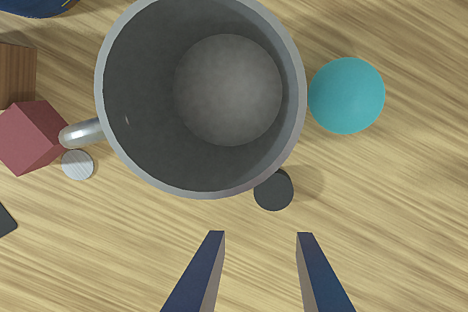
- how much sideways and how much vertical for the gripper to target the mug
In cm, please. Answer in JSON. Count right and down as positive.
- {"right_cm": -4.0, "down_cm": -6.3}
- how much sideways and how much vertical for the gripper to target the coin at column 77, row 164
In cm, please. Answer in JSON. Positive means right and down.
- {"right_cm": -12.0, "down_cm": -1.9}
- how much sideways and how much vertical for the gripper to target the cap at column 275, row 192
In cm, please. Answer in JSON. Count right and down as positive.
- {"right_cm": 0.9, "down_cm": -0.4}
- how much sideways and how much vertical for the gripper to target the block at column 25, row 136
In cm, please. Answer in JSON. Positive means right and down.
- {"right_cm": -13.1, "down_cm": -4.2}
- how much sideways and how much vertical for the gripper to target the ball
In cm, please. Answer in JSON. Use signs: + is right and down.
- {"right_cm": 4.4, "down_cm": -6.4}
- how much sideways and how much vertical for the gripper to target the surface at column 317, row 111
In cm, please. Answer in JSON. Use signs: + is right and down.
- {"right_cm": 3.1, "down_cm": -5.6}
